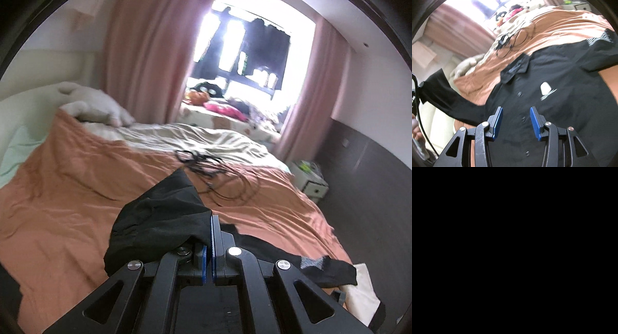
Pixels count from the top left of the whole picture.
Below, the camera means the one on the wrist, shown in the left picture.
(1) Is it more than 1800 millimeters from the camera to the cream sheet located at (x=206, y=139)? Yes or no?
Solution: No
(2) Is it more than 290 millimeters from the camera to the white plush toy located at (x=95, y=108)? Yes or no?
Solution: Yes
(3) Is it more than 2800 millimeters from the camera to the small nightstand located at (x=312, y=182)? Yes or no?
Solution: No
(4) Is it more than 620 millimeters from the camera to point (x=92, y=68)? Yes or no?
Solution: Yes
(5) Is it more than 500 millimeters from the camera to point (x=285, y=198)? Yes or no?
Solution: Yes
